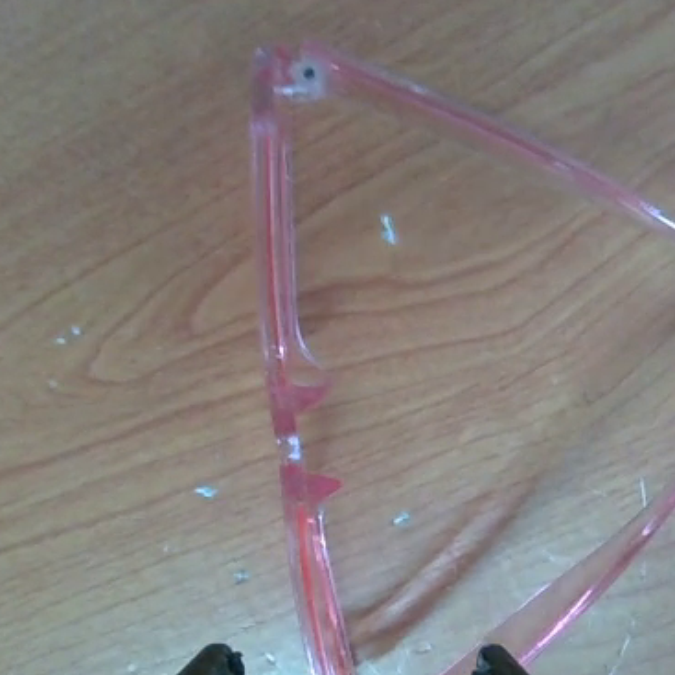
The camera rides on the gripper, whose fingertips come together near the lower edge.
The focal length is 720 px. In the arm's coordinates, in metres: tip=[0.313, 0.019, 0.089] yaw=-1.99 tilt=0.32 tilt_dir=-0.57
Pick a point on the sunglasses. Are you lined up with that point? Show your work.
Sunglasses: at (286, 357)
Spot straight below the gripper: (339, 505)
Offset right in the image ≈ -0.012 m
Offset up in the image ≈ 0.036 m
Image right, in the arm's axes = (cos(yaw), sin(yaw)) = (cos(-1.99), sin(-1.99)) = (-0.407, -0.913)
Image up, in the arm's axes = (-sin(yaw), cos(yaw)) = (0.913, -0.407)
Move = offset right × image right + offset up × image up = -0.012 × (-0.407, -0.913) + 0.036 × (0.913, -0.407) = (0.038, -0.004) m
Target = tip + move = (0.313, 0.019) + (0.038, -0.004) = (0.351, 0.015) m
Length of the move = √(0.038² + (-0.004)²) = 0.038 m
Lined up (within 0.02 m)? 0.038 ≥ 0.02, so no
